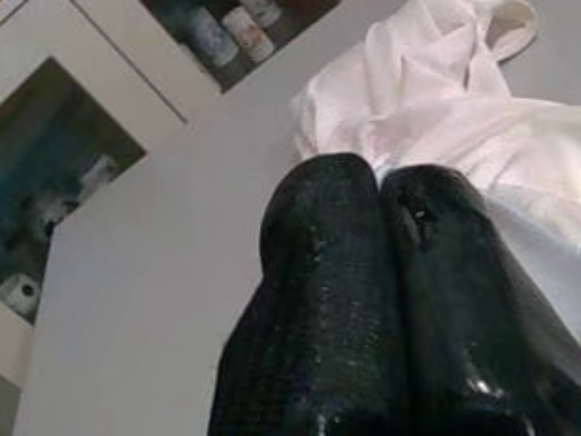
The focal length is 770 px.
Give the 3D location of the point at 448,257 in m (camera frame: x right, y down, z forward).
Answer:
(0.015, 0.004, 0.073)

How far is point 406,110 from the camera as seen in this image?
0.437 metres

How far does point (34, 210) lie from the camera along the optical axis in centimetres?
99.5

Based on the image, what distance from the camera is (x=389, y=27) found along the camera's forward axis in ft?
1.680

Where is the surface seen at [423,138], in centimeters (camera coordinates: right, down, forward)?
(7.3, -4.3, 41.7)

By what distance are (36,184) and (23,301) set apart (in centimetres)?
14.7

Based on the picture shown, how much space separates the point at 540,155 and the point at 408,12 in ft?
0.690

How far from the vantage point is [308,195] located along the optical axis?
0.275ft

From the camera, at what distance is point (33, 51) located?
36.26 inches

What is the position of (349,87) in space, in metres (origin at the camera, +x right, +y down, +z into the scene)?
(0.039, -0.086, 0.503)

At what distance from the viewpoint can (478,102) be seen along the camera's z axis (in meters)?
0.407

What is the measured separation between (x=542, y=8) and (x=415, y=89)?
0.353ft

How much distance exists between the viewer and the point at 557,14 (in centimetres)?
46.4

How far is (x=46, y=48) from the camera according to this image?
928 mm

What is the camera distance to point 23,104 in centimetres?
94.8
